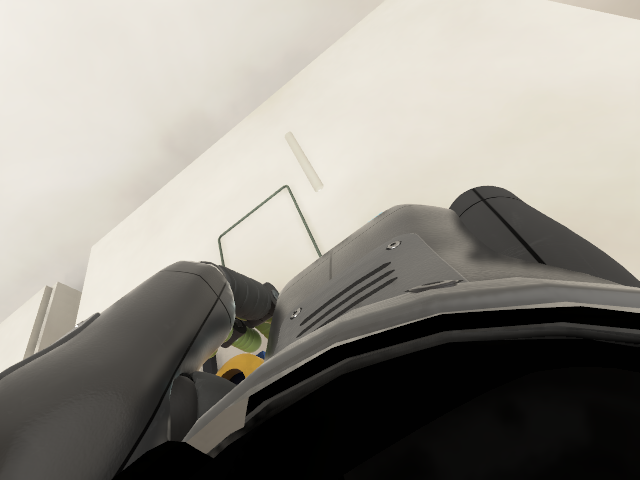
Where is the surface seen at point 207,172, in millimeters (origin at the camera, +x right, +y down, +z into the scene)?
(-205, -123, 685)

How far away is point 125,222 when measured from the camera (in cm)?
76.8

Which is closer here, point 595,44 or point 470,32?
point 595,44

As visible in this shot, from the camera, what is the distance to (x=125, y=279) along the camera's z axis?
633 mm

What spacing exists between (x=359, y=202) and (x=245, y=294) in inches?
11.41

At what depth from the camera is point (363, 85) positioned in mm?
556

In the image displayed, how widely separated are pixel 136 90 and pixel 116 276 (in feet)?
1.31

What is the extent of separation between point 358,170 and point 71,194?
0.76m

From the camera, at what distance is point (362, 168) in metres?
0.46

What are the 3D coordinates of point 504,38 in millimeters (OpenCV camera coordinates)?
(217, -237, 443)

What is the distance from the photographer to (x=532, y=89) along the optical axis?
14.90 inches

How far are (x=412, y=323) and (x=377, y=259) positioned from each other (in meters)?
0.05

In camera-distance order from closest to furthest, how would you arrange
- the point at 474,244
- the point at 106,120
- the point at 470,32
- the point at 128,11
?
the point at 474,244, the point at 470,32, the point at 128,11, the point at 106,120

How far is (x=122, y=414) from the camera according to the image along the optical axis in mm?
72

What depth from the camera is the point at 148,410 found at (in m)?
0.08

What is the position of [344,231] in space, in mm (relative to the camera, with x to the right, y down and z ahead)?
(27, -9, 414)

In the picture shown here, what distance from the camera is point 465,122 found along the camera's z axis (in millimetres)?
404

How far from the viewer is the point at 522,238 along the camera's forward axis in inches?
2.57

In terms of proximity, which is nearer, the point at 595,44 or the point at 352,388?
the point at 352,388

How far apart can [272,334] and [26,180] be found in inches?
39.12

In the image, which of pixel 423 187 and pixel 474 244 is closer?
pixel 474 244

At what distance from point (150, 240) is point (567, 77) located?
63.5 centimetres

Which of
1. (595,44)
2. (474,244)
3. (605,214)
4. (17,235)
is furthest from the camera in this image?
(17,235)
